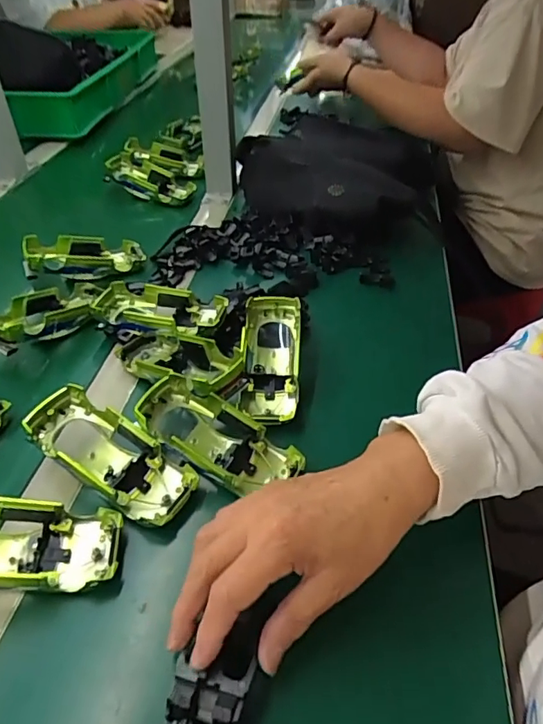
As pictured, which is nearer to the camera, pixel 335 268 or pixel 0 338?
pixel 0 338

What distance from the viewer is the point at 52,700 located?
0.937 ft

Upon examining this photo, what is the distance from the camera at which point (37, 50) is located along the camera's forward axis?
1059mm

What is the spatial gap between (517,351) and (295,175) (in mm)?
427

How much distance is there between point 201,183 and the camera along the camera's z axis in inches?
31.23

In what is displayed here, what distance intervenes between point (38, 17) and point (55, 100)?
0.833m

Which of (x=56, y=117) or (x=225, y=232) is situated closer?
(x=225, y=232)

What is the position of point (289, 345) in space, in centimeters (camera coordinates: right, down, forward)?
(1.7, -1.6, 50.0)

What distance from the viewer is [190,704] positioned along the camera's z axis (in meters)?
0.273

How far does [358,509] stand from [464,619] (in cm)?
11.0

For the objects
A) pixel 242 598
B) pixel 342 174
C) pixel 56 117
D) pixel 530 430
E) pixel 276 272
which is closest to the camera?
pixel 242 598

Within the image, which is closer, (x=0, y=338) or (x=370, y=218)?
(x=0, y=338)

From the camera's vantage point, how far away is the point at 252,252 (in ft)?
1.991

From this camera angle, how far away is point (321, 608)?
0.287m

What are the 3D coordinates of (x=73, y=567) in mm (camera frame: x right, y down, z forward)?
(-132, 137, 340)

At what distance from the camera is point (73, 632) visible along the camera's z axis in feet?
1.033

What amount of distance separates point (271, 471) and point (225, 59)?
52.1 cm

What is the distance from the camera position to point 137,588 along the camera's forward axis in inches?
13.22

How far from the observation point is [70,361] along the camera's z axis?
537 millimetres

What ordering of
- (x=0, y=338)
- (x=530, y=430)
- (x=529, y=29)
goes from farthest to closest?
(x=529, y=29) > (x=0, y=338) > (x=530, y=430)

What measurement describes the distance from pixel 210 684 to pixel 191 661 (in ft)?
0.052

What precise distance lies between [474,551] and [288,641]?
0.433 ft

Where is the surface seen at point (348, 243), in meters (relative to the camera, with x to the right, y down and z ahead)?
(0.095, -0.146, 0.628)
